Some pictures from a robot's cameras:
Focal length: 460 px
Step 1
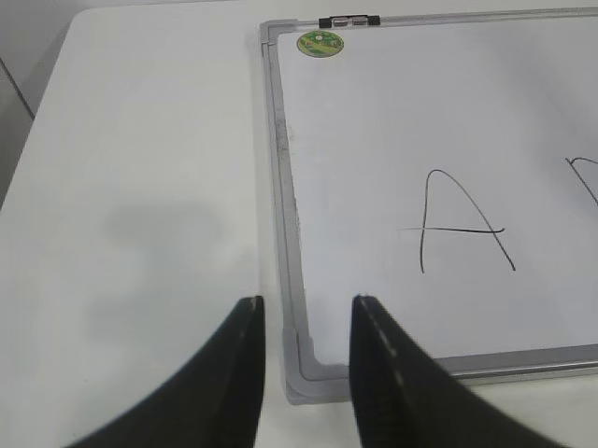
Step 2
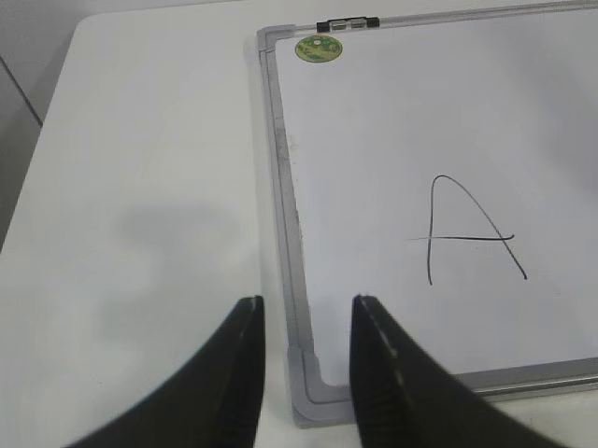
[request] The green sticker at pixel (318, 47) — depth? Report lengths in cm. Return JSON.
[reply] {"value_cm": 60.3}
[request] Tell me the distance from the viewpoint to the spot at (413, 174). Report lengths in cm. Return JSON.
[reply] {"value_cm": 46.2}
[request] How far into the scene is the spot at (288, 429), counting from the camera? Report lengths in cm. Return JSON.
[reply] {"value_cm": 31.8}
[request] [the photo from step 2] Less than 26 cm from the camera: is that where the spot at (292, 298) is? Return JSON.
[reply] {"value": false}
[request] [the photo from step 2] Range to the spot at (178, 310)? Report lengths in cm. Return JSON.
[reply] {"value_cm": 37.6}
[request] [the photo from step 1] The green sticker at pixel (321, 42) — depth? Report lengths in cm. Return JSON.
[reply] {"value_cm": 60.7}
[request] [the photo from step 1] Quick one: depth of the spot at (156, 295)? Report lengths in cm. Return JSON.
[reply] {"value_cm": 37.6}
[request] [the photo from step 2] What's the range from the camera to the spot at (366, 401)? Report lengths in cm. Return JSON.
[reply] {"value_cm": 9.8}
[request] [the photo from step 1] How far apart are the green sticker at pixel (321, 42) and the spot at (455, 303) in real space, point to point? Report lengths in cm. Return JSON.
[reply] {"value_cm": 39.0}
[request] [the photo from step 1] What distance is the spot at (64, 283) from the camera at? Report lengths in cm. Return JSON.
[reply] {"value_cm": 38.1}
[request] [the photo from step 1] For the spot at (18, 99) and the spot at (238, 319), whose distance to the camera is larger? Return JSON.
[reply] {"value": "spot at (18, 99)"}
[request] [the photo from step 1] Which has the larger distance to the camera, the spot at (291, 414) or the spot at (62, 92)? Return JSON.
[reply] {"value": "spot at (62, 92)"}
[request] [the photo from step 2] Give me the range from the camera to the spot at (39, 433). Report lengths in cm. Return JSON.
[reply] {"value_cm": 31.9}
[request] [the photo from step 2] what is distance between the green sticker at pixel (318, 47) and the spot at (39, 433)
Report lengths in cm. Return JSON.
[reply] {"value_cm": 50.6}
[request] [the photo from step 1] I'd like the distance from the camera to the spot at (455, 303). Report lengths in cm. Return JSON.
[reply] {"value_cm": 37.3}
